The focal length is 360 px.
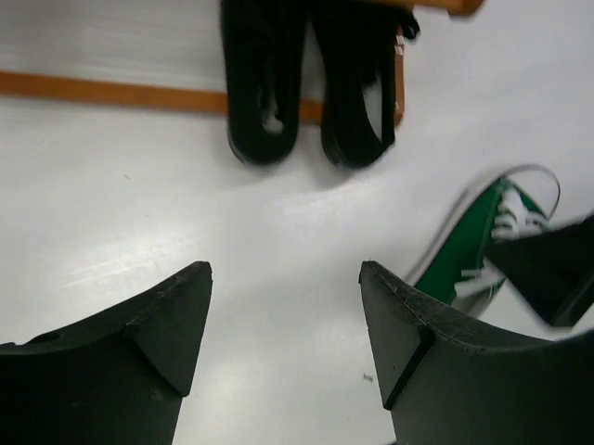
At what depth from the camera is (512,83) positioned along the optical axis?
1.505 feet

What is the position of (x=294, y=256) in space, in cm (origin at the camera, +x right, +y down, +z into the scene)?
(-0.5, 3.0, 38.1)

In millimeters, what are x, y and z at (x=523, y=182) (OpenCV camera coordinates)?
(279, -57, 448)

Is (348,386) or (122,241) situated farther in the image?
(348,386)

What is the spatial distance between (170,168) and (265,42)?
15.2 cm

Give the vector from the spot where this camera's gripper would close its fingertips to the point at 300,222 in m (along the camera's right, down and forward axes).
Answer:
(0.006, -0.022, 0.236)

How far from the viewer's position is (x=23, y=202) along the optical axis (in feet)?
1.094

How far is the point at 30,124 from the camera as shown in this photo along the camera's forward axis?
0.341 metres

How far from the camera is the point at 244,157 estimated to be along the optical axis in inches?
12.94

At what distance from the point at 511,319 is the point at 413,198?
0.188m

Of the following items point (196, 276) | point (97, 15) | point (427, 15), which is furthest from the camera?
point (427, 15)

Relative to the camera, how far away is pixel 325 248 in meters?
0.389

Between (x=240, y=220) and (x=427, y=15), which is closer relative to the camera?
(x=240, y=220)

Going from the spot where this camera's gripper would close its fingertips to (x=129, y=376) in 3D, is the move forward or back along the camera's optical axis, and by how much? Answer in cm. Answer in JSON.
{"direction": "back", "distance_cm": 7.2}

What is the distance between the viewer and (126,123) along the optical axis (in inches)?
14.13

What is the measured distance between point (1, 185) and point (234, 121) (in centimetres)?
22.4

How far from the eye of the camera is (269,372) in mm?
365

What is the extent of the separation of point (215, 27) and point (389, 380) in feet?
1.298

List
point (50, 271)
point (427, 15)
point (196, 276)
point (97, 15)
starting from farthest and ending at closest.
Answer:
1. point (427, 15)
2. point (97, 15)
3. point (50, 271)
4. point (196, 276)

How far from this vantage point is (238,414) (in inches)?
13.98

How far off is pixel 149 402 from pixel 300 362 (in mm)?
303

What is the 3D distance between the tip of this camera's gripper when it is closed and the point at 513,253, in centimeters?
17.4

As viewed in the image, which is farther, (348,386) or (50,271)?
(348,386)

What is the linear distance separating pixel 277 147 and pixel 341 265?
14.6 centimetres

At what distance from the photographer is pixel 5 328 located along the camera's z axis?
1.053ft

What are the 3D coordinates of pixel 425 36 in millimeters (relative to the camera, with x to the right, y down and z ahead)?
(154, -234, 441)

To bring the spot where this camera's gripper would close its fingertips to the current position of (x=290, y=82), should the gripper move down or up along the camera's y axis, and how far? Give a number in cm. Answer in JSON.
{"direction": "up", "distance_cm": 14.3}
